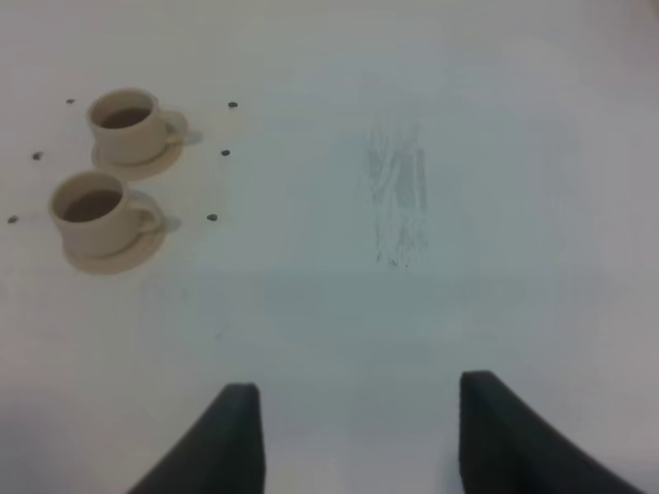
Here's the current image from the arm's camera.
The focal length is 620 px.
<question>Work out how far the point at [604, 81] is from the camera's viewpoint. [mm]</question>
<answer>564 mm</answer>
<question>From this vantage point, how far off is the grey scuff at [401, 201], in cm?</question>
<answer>48.5 cm</answer>
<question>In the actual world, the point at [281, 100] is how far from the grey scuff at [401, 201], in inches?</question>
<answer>6.5 in</answer>
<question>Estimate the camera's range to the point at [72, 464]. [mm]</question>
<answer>94 mm</answer>
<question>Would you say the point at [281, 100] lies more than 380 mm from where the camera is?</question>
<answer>yes</answer>
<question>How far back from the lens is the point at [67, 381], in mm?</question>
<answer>403 mm</answer>
